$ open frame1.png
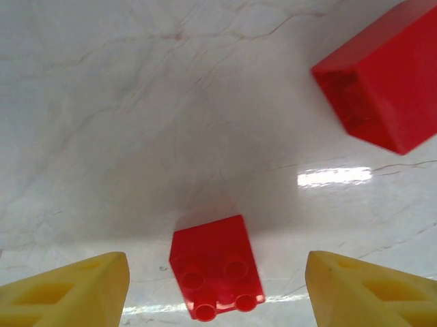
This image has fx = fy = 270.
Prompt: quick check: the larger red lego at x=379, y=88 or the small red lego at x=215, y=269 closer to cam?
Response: larger red lego

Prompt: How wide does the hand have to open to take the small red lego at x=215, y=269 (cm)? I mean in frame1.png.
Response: 3.0

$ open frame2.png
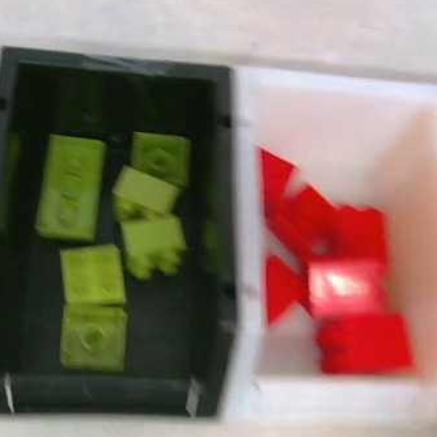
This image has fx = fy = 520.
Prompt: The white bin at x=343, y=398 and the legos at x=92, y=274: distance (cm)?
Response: 15.0

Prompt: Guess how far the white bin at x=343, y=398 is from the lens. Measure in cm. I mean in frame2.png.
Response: 26.6

